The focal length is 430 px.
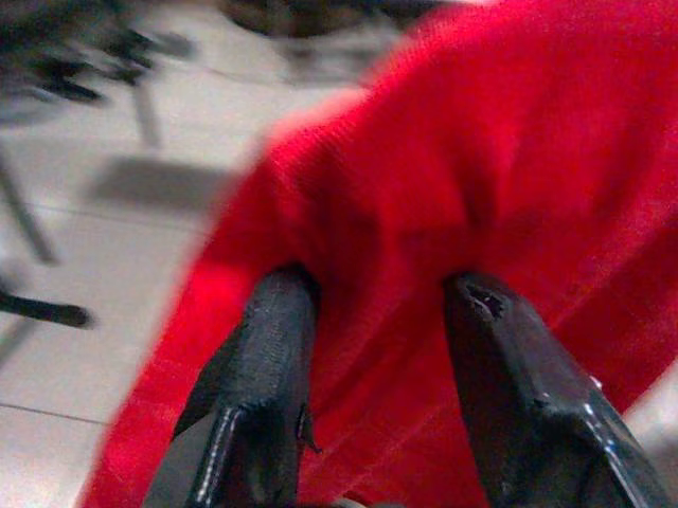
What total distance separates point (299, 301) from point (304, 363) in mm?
14

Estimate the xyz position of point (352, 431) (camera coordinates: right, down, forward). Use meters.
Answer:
(0.003, 0.053, 0.130)

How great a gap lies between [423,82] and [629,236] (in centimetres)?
6.1

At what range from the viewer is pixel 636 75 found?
8.0 cm

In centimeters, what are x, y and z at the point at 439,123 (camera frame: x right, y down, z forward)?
(1.8, -2.4, 7.8)

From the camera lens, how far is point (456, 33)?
7.5 centimetres

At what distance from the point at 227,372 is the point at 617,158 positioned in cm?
8.6

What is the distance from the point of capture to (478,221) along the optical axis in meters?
0.090

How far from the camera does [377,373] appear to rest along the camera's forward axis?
0.114 m

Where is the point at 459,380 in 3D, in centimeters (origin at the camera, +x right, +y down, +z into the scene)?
(2.4, 2.6, 8.9)

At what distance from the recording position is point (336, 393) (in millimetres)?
114

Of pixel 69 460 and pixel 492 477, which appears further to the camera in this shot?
pixel 69 460

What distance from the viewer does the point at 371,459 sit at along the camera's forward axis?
14.8 centimetres

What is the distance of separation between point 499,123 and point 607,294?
0.060 metres

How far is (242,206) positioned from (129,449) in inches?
2.77

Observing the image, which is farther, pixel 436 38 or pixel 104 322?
pixel 104 322

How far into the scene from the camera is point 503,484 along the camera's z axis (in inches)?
2.56

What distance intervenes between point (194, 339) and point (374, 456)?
8.1 cm

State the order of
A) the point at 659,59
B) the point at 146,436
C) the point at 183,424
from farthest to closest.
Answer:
the point at 146,436 > the point at 659,59 > the point at 183,424

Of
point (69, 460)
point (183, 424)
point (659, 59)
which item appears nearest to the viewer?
point (183, 424)

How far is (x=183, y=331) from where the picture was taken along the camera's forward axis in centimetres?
10.2

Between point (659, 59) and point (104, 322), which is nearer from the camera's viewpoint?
point (659, 59)

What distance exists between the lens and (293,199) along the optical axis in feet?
0.268
